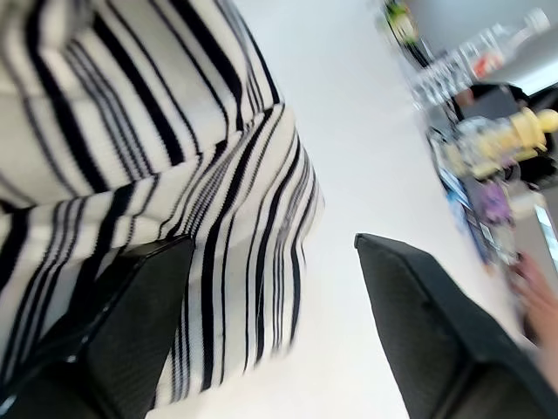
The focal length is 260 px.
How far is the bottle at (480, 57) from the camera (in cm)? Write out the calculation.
Physical size ≈ 7.3 cm
Edge pixels: (469, 40), (489, 72)
Size in the image = √((489 − 469)² + (72 − 40)²) = 38 px
Depth = focal length × physical size / size in the image = 260 × 7.3 / 38 = 49.9 cm
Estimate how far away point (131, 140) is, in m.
0.07
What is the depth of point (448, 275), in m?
0.07
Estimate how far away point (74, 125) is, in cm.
6.7
